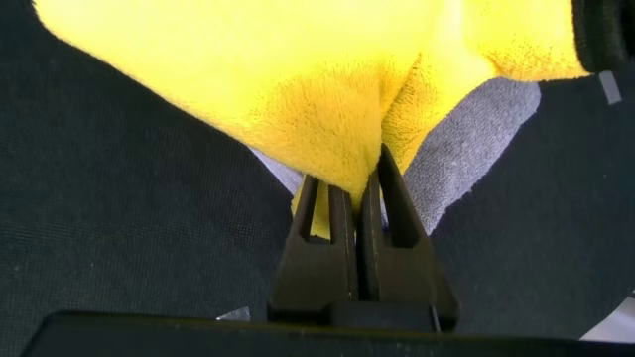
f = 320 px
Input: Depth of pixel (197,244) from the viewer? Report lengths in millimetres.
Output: 182 millimetres
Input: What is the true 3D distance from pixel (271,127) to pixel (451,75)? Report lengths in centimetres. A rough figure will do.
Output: 7 centimetres
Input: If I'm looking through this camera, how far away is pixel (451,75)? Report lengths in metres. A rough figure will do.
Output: 0.12 metres
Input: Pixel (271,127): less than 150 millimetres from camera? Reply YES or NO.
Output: YES
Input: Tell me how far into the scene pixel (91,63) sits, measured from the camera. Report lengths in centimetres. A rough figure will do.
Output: 16 centimetres
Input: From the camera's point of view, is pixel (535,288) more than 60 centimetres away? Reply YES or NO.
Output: NO
